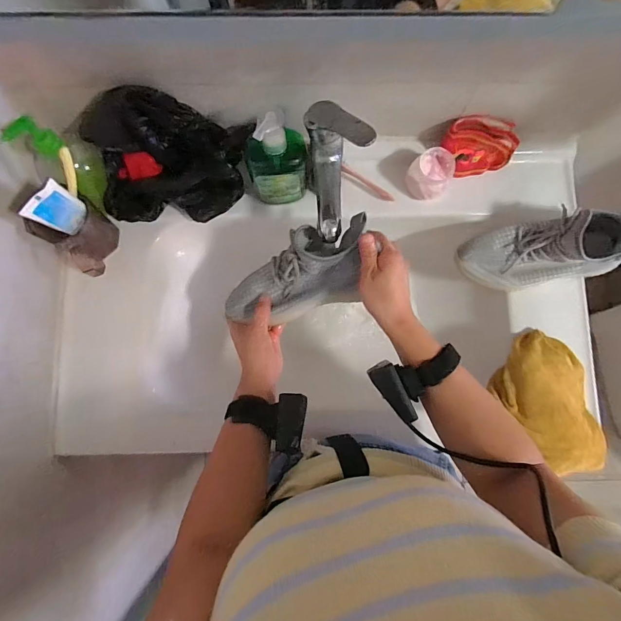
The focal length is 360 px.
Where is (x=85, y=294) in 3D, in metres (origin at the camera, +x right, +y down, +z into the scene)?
(-0.342, -0.024, 0.552)

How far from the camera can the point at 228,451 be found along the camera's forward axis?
16.44 inches

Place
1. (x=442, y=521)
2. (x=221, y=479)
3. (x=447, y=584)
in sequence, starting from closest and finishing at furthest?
1. (x=447, y=584)
2. (x=442, y=521)
3. (x=221, y=479)

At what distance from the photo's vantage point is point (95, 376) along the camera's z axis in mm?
542

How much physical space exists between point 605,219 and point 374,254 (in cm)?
36.5

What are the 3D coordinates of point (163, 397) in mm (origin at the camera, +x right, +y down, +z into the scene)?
(-229, 136, 567)

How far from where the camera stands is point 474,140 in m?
0.532

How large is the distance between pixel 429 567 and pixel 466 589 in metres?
0.021

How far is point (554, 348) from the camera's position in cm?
52.2

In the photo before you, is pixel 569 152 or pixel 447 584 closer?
pixel 447 584

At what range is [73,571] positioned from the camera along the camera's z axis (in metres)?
0.562

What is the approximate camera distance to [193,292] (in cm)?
62.0

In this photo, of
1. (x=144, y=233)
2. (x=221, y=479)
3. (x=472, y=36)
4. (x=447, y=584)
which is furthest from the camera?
(x=144, y=233)

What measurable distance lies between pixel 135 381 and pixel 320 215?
374 mm

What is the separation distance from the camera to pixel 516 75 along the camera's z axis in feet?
1.509

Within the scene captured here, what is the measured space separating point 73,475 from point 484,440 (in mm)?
626

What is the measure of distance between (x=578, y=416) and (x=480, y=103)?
1.464ft

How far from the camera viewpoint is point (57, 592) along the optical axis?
530 millimetres

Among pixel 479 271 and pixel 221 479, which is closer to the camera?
pixel 221 479

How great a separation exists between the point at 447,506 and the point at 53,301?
0.567 m

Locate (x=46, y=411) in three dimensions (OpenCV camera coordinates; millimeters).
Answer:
(-376, 144, 517)

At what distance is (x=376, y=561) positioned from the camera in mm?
223

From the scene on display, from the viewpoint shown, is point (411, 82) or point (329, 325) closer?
point (411, 82)
